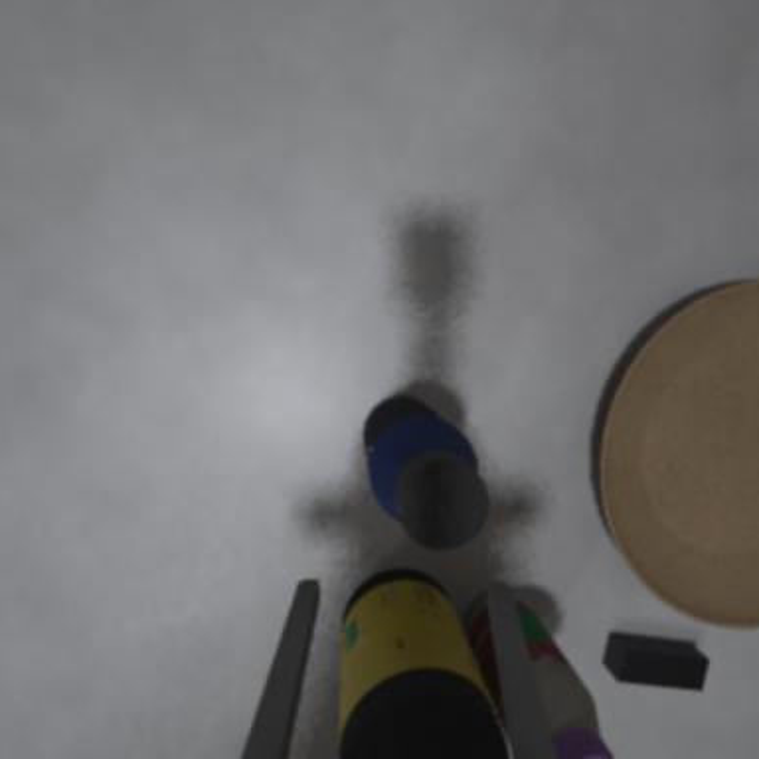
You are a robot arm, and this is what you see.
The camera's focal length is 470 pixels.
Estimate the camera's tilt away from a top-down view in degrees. 6°.
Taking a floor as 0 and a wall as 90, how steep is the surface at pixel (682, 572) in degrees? 25°.
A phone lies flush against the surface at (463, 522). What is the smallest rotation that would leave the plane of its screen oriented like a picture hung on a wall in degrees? 90°.
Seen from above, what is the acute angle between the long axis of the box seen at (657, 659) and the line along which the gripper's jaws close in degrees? 11°.
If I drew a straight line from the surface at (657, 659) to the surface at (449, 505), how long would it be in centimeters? 23cm.
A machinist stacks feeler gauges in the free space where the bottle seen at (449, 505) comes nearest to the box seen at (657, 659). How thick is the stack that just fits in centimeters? 16cm.
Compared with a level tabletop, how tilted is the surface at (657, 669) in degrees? 0°.
